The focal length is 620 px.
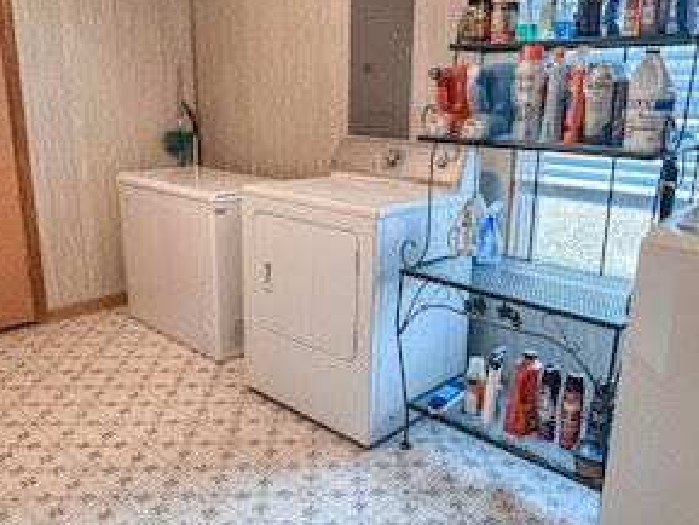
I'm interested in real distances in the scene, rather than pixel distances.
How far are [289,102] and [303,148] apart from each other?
0.85 ft

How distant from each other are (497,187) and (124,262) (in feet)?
7.44

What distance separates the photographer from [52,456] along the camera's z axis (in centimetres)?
224

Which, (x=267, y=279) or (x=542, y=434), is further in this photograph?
(x=267, y=279)

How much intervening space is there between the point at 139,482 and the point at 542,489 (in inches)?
53.4

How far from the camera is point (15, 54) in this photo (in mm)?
3096

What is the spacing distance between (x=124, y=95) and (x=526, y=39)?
8.03 ft

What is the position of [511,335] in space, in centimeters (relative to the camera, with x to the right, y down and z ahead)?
(67, 29, 249)

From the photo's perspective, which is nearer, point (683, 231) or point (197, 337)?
point (683, 231)

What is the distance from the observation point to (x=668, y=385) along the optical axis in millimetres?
1391

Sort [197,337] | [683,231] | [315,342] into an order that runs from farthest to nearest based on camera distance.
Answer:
[197,337], [315,342], [683,231]

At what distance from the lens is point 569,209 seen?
89.0 inches

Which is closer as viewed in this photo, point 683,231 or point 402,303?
point 683,231

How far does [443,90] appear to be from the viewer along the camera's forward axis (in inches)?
84.2

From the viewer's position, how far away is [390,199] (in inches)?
86.7

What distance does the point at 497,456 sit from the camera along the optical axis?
7.44 feet

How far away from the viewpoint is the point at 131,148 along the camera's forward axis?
11.9 ft

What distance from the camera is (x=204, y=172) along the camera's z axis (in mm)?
3563

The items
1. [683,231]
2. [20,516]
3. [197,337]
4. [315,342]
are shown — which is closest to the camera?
[683,231]

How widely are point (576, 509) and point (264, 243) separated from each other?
1.46 meters

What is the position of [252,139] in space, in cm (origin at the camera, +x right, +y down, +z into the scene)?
(-54, -70, 350)

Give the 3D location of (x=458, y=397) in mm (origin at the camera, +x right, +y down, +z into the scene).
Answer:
(424, 520, 2365)

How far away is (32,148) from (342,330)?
208 centimetres
